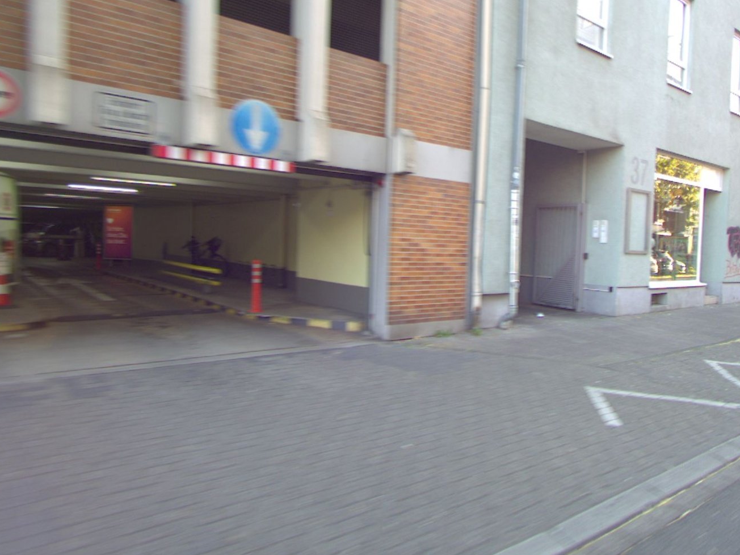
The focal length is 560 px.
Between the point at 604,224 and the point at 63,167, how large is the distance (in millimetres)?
9831

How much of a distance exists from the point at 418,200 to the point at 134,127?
3590mm

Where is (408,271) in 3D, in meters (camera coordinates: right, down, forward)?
(0.53, -0.08, 7.57)

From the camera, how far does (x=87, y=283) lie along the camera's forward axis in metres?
13.5

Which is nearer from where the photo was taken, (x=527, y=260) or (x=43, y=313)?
(x=43, y=313)

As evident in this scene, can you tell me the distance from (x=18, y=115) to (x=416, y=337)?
16.3 ft

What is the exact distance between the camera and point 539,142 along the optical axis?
11935 mm

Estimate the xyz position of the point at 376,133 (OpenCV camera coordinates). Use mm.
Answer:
(95, -1798, 7285)

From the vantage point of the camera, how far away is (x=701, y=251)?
12746 millimetres

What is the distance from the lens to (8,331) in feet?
23.6

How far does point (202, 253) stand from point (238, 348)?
9136 mm

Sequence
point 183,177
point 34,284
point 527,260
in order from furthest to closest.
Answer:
point 34,284 > point 527,260 > point 183,177

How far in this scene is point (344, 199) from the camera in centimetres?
922

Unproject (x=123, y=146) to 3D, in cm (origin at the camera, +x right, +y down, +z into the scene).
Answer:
(-245, -126, 579)

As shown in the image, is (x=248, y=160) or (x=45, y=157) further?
(x=45, y=157)

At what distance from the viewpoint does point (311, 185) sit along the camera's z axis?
33.1ft

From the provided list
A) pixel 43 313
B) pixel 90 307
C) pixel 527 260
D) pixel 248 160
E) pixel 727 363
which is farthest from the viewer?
pixel 527 260

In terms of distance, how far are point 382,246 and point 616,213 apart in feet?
17.8

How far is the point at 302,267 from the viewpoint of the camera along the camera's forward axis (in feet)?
34.2

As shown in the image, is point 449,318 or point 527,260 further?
point 527,260

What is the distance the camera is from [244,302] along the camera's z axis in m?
9.73

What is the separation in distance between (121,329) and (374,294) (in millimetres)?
3257

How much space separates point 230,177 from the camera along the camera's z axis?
10.3 m
